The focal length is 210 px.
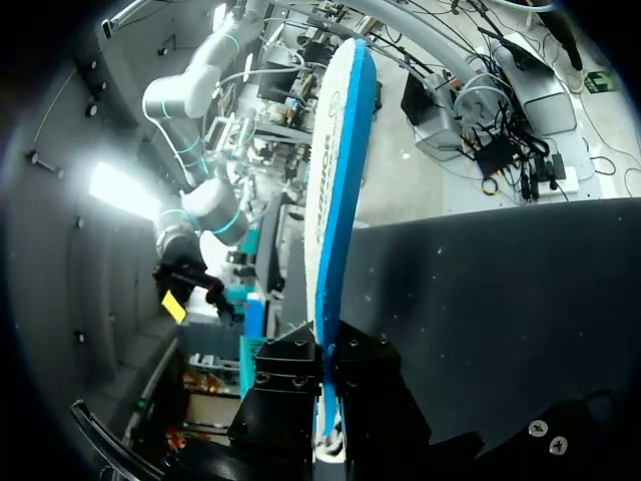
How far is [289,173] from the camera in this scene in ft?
11.277

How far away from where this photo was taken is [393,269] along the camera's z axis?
273 mm

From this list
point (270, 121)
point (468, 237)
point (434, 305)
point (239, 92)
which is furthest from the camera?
point (239, 92)

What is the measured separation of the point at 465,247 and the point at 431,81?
1080 mm

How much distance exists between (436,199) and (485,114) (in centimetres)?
53.8

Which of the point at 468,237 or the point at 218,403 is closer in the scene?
the point at 468,237

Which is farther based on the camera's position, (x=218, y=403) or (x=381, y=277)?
(x=218, y=403)

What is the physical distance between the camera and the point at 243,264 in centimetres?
409.5

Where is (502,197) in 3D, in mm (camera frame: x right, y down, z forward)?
(708, -192, 615)

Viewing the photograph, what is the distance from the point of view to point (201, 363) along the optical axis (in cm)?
299.2

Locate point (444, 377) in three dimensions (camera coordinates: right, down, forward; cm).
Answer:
(11.9, 13.2, 15.9)

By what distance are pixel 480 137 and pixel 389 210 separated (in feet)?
2.730

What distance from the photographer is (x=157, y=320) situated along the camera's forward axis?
11.080ft

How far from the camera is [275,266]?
1.383 meters

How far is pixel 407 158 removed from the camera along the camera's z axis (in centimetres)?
129.2

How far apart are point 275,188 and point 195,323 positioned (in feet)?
9.962

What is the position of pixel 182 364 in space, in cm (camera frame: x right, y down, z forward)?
(-288.8, 238.7, 304.5)

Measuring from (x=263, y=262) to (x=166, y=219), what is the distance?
1312 millimetres

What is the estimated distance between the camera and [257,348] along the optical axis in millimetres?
652

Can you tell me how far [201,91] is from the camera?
0.334 m

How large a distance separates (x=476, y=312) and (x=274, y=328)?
1.499 m

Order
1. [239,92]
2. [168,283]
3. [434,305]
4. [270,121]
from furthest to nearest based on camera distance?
[239,92], [270,121], [168,283], [434,305]

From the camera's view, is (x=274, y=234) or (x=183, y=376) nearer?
(x=274, y=234)
